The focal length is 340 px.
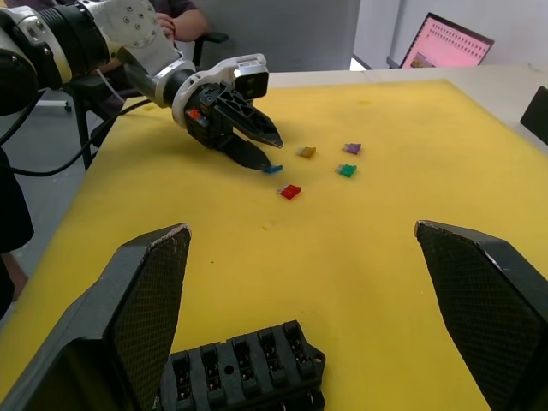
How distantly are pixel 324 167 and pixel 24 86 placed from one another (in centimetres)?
27.7

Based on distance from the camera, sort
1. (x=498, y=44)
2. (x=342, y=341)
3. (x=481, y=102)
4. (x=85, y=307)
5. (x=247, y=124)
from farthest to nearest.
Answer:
(x=498, y=44) → (x=481, y=102) → (x=247, y=124) → (x=342, y=341) → (x=85, y=307)

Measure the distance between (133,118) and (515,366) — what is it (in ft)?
1.511

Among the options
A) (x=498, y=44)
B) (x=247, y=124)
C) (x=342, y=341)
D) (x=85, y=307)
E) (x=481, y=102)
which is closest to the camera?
(x=85, y=307)

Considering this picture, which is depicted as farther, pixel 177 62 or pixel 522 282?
pixel 177 62

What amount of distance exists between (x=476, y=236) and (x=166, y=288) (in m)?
0.075

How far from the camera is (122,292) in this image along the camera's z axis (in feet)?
0.206

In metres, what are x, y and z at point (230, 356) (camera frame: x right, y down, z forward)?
(-0.022, 0.078, 0.176)

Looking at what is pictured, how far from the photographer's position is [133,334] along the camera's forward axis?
0.211ft

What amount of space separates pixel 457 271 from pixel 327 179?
0.261 m

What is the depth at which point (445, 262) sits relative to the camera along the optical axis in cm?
8.8

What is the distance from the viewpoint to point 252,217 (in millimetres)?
296

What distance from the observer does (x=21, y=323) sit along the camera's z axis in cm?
22.1

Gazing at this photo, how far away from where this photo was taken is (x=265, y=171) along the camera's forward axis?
346 mm

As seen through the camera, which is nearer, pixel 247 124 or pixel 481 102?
pixel 247 124

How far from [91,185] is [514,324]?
0.352m

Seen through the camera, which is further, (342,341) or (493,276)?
(342,341)

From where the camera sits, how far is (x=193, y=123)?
34.4cm

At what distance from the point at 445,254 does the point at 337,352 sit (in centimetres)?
14.0

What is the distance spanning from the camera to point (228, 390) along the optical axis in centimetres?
16.4

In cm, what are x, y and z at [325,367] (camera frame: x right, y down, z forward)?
(3.1, 9.4, 19.9)

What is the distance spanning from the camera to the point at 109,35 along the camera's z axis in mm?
319

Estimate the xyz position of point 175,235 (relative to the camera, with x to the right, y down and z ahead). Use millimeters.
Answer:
(-26, 8, 91)
